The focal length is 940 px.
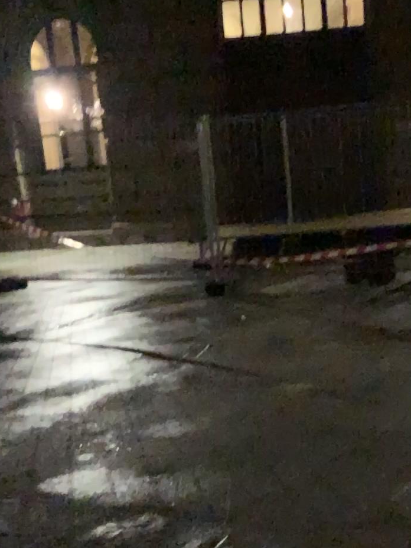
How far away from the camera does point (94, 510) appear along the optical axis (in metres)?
3.85

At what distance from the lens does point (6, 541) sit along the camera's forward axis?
142 inches

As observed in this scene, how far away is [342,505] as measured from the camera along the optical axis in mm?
3698

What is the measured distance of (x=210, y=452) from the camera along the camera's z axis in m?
4.54
